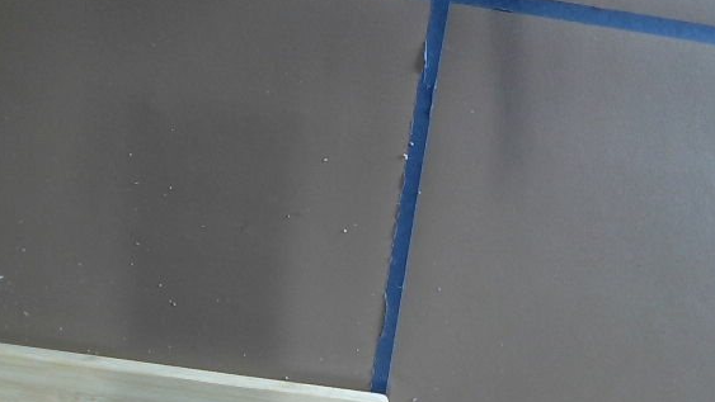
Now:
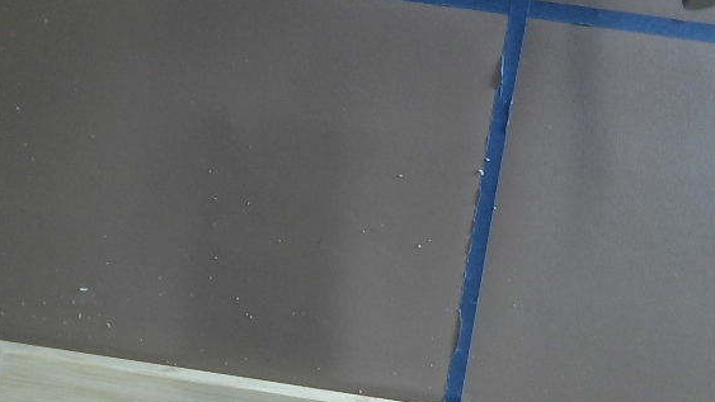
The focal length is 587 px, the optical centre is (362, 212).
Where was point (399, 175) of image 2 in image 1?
[324, 159]
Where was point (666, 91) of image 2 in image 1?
[585, 77]
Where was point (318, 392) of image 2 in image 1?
[243, 379]
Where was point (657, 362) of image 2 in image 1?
[577, 343]
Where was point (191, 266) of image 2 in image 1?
[111, 253]
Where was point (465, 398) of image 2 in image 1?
[391, 383]
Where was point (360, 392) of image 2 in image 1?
[286, 378]
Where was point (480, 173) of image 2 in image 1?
[405, 157]
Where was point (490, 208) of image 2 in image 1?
[415, 193]
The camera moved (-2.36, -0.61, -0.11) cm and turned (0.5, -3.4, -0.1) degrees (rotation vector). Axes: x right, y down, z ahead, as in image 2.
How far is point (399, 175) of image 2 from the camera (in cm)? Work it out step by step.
Same point in image 1: (324, 159)
Lens distortion: small
Without the rotation = (324, 159) rotated by (-0.5, 3.4, 0.1) degrees = (359, 164)
Shift in x = 359 − 399 = -40 px
Pixels from centre = 359 − 362 = -3 px
Depth = (focal length × move right − pixels from centre × move ahead) ÷ shift = (587 × (-2.36) − (-3) × (-0.11)) ÷ (-40) = (-1385.32 − 0.33) ÷ (-40) = -1385.65 ÷ (-40) = 34.6 cm
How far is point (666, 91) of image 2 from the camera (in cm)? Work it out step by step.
Same point in image 1: (585, 77)
Lens distortion: small
Without the rotation = (585, 77) rotated by (-0.5, 3.4, 0.1) degrees = (626, 80)
Shift in x = 626 − 666 = -40 px
Pixels from centre = 626 − 362 = 264 px
Depth = (focal length × move right − pixels from centre × move ahead) ÷ shift = (587 × (-2.36) − 264 × (-0.11)) ÷ (-40) = (-1385.32 − (-29.04)) ÷ (-40) = -1356.28 ÷ (-40) = 33.9 cm
